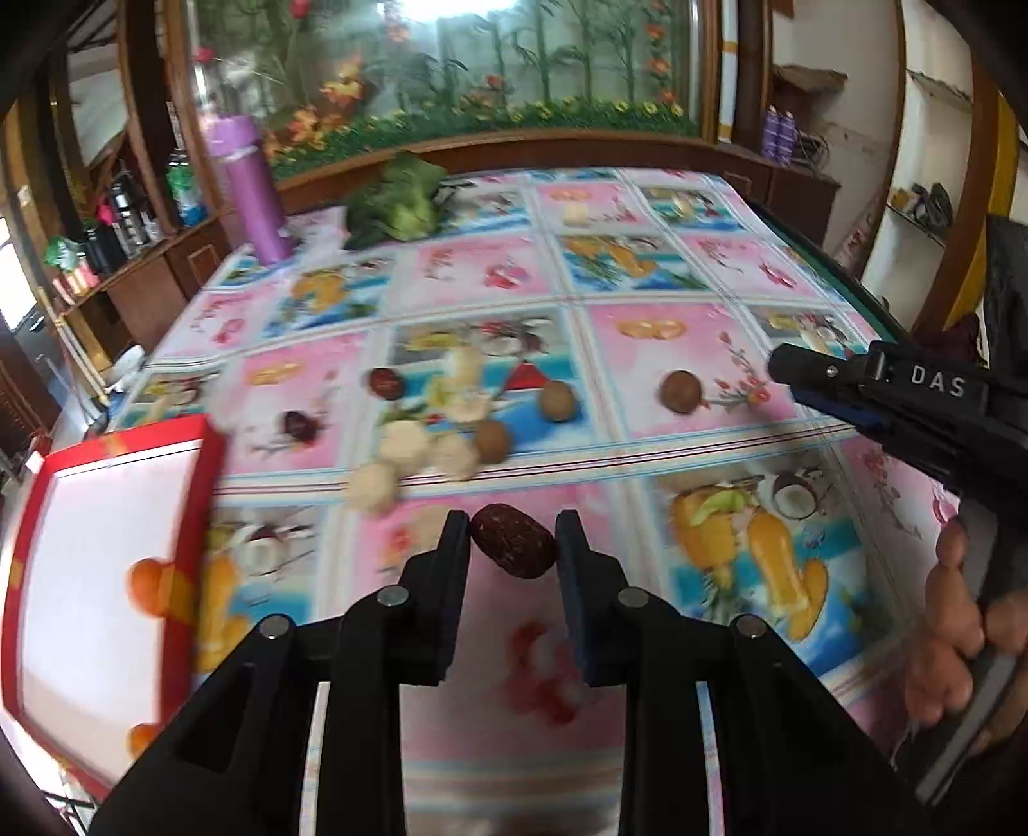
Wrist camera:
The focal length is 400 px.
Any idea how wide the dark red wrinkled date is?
2 centimeters
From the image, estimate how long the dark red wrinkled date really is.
3 centimeters
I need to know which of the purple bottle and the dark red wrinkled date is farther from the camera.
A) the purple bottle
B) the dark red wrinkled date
A
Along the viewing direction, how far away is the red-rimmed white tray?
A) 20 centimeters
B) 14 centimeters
A
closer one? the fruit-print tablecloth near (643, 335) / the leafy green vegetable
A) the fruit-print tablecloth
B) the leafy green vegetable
A
